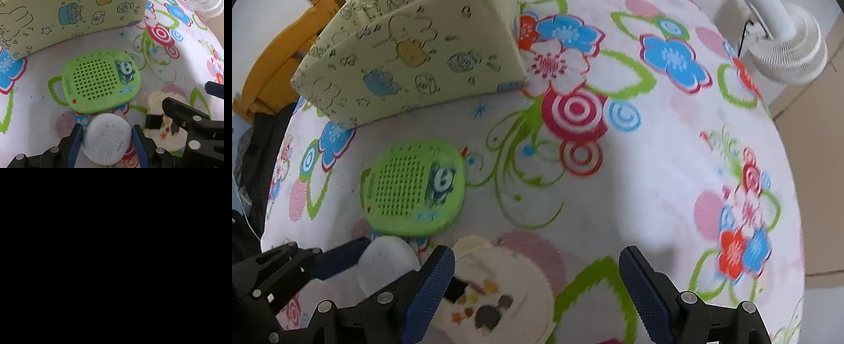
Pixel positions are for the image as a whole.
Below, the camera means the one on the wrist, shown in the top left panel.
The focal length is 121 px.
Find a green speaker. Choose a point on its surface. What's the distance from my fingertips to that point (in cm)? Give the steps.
Where the fingertips would meet: pixel (106, 127), depth ≈ 13.1 cm
Green speaker: pixel (100, 80), depth ≈ 13.5 cm
Ahead = object depth − fingertip depth = 13.5 − 13.1 = 0.4 cm
Right of the fingertips ≈ -0.6 cm
Down from the fingertips ≈ -5.1 cm
Total distance = √(ahead² + right² + down²) = √(0.4² + (-0.6)² + (-5.1)²) = 5.2 cm
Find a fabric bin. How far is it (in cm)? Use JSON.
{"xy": [66, 8], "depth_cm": 10.0}
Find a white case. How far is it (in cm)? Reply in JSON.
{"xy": [107, 138], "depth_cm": 10.5}
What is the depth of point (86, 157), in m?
0.121
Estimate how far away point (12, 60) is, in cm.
14.0
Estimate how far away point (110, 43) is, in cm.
15.9
